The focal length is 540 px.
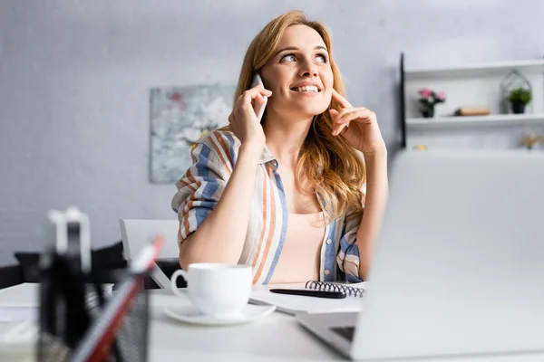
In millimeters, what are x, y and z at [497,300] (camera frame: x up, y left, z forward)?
(-97, -183, 442)

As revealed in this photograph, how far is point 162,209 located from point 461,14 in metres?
2.32

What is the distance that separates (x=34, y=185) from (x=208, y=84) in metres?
1.43

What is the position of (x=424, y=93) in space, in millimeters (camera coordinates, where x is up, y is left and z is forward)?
(530, -926, 3291)

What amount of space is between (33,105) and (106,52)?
2.16ft

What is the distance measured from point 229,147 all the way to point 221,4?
104 inches

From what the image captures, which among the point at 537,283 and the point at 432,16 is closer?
the point at 537,283

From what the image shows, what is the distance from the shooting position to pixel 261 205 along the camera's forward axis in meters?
1.32

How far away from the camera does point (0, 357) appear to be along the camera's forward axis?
40 centimetres

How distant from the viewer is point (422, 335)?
0.45 m

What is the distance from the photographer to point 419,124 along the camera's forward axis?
3379 millimetres

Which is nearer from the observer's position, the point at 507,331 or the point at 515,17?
the point at 507,331

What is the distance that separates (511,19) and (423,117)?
2.71ft

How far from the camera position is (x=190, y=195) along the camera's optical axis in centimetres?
124

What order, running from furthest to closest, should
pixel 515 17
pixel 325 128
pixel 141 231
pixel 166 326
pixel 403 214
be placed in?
pixel 515 17, pixel 325 128, pixel 141 231, pixel 166 326, pixel 403 214

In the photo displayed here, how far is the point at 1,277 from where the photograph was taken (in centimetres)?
241

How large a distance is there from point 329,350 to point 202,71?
11.1ft

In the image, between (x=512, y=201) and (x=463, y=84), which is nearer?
(x=512, y=201)

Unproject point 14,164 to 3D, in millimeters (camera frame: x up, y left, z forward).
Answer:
(120, 1841, 3875)

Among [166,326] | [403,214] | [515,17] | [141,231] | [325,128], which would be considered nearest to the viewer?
[403,214]

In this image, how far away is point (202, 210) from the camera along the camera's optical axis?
1.21 m

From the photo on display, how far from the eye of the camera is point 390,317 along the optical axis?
43 cm

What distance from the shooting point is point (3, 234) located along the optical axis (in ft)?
12.6
